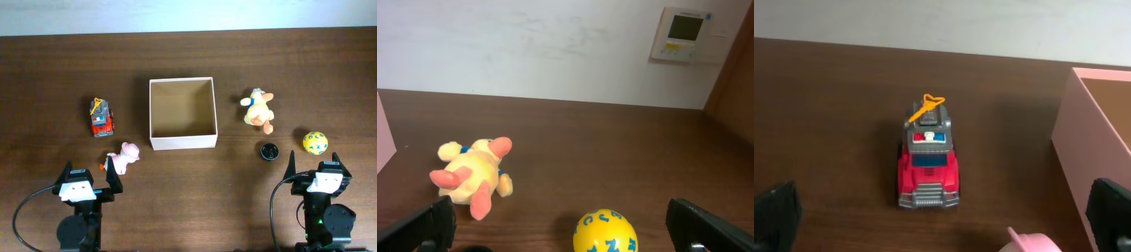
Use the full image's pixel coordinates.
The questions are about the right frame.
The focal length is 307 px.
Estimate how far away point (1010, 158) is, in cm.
36.3
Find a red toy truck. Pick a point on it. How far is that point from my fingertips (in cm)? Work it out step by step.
Where the fingertips would meet: pixel (943, 197), depth ≈ 9.5 cm
Red toy truck: pixel (929, 158), depth ≈ 27.9 cm
Ahead = object depth − fingertip depth = 27.9 − 9.5 = 18.4 cm
Right of the fingertips ≈ -1.5 cm
Down from the fingertips ≈ 3.0 cm
Straight-line distance = √(ahead² + right² + down²) = √(18.4² + (-1.5)² + 3.0²) = 18.7 cm
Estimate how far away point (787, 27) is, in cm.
64.2
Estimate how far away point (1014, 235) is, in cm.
23.6
